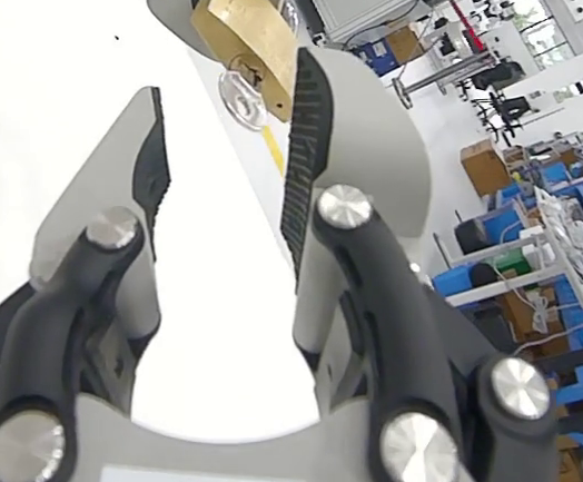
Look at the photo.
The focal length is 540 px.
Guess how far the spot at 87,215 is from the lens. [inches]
It's about 3.5 inches away.
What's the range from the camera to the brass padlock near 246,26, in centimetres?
Close to 15.1 centimetres.
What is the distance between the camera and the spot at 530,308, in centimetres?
Depth: 270.1 centimetres.
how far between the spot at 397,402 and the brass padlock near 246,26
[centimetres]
approx 11.5 centimetres
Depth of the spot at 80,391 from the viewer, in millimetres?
Roughly 74 millimetres from the viewpoint.
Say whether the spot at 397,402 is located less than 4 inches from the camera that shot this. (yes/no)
Yes
